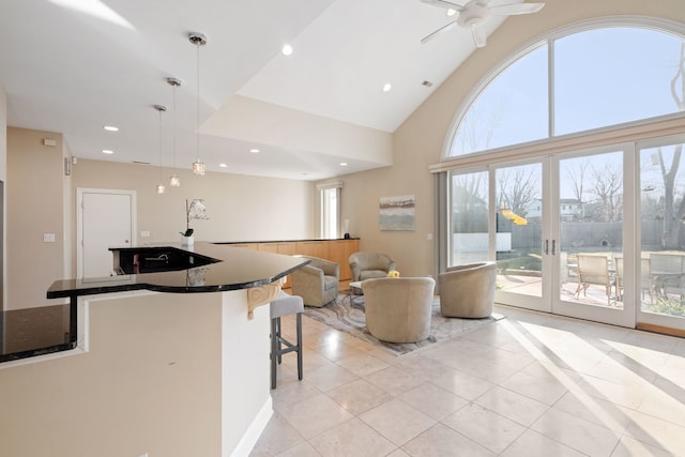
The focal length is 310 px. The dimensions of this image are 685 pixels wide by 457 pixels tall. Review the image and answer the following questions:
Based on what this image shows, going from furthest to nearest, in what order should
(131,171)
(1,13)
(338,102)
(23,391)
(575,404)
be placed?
1. (131,171)
2. (338,102)
3. (575,404)
4. (1,13)
5. (23,391)

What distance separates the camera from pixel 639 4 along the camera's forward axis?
3848 mm

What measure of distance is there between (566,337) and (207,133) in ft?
17.3

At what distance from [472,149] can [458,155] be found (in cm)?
25

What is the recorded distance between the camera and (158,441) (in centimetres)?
145

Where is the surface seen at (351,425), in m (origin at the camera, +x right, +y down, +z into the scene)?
(0.06, 1.33, 2.11)

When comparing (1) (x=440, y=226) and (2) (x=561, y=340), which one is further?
(1) (x=440, y=226)

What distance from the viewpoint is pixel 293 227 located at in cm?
865

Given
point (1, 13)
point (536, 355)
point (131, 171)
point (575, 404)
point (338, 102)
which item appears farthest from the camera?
point (131, 171)

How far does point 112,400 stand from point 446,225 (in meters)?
5.37

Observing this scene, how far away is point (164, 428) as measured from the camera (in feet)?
4.82

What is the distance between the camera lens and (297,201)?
8688mm

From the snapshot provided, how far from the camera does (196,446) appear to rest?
1549 millimetres

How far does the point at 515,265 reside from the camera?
5012mm

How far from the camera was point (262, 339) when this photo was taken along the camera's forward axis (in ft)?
7.16

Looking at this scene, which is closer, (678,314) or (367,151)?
(678,314)

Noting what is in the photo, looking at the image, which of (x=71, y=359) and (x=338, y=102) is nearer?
(x=71, y=359)

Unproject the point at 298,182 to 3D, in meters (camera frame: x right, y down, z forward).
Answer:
(-1.24, -1.28, 8.71)

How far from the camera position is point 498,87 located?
5.25m

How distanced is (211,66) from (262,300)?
207 centimetres

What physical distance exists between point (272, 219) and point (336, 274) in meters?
3.38

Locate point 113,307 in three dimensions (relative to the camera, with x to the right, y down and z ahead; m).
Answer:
(-0.99, 0.34, 1.35)

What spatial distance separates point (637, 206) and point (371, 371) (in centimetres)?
392
